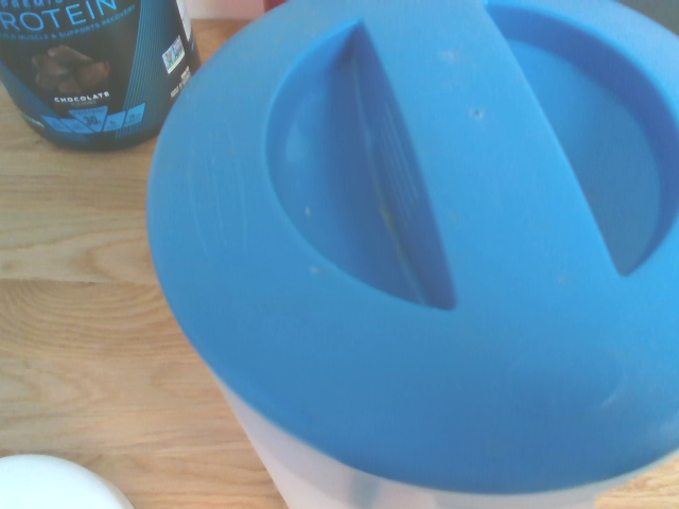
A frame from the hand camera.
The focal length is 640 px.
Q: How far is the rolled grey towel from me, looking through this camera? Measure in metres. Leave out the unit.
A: no rolled grey towel in this image
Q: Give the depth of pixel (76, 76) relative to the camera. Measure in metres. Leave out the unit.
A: 0.378
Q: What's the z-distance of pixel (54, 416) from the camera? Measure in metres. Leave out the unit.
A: 0.343
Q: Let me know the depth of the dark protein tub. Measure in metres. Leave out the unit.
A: 0.374
